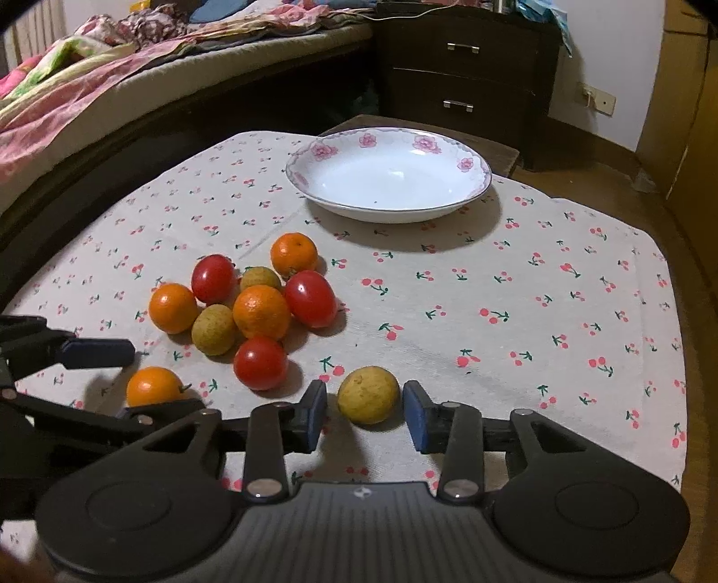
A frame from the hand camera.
Measured point to point, the dark drawer chest at (467, 67) and the lone yellow fruit at (368, 395) are 102.3 centimeters apart.
Measured from the camera, the closer of the dark drawer chest at (467, 67) and the point at (115, 393) is the point at (115, 393).
Straight-line distance, the point at (115, 393) to the point at (380, 265): 20.5 centimeters.
Depth-wise, of the point at (291, 149) and the lone yellow fruit at (368, 395), the nearer is the lone yellow fruit at (368, 395).
Seen from the camera, the point at (443, 124) lies further off than the point at (472, 425) by about 85.5 centimeters.
The point at (448, 336) and the point at (443, 124) sit about 99.0 centimeters from each other.
The direct distance between the point at (211, 177) and the point at (291, 149) works out to 10.8 centimeters.
